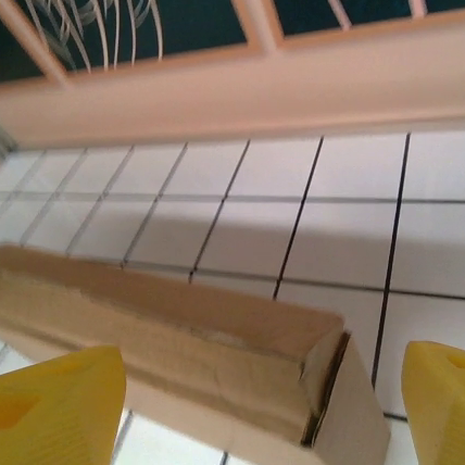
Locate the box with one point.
(155,346)
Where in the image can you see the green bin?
not in the image
